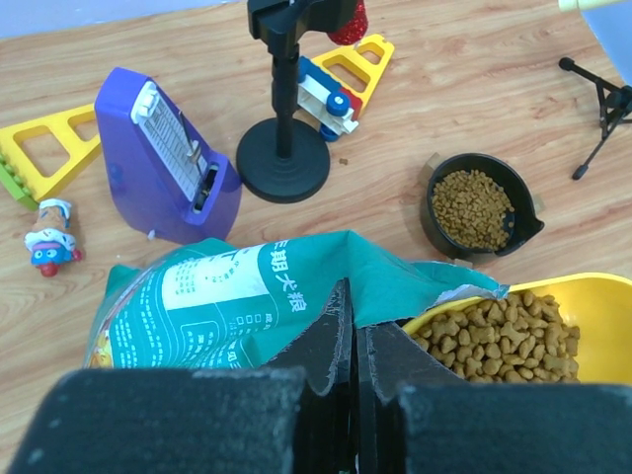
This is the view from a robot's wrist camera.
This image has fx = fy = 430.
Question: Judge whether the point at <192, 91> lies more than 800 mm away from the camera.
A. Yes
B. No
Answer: B. No

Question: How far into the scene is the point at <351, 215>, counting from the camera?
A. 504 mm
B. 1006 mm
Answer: A. 504 mm

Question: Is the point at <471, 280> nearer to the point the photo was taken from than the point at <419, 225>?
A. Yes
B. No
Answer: A. Yes

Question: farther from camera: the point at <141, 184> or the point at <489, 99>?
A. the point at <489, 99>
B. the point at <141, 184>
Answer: A. the point at <489, 99>

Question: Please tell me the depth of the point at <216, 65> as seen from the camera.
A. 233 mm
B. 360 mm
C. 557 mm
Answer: C. 557 mm

